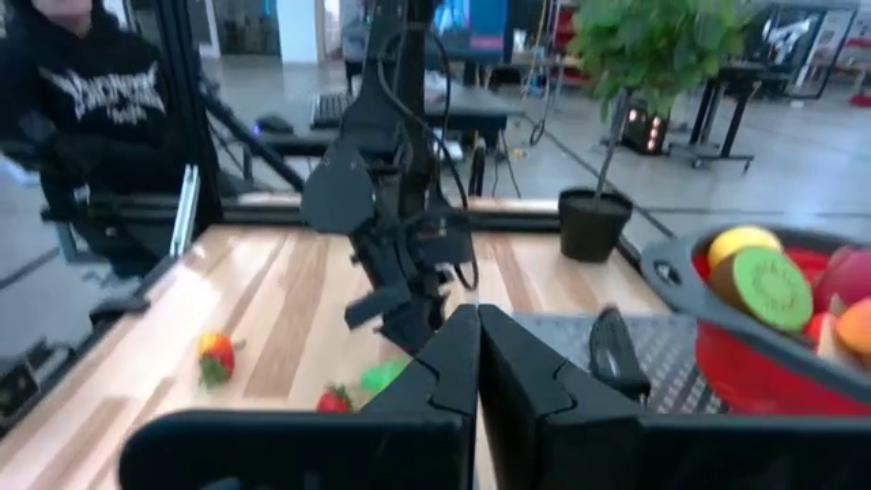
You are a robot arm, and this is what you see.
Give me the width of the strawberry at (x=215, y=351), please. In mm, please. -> 34mm
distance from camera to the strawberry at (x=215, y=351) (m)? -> 0.454m
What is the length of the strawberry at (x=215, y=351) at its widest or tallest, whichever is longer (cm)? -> 5.4cm
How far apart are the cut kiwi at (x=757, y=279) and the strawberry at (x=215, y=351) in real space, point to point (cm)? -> 46.5cm
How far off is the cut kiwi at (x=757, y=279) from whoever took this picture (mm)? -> 240mm
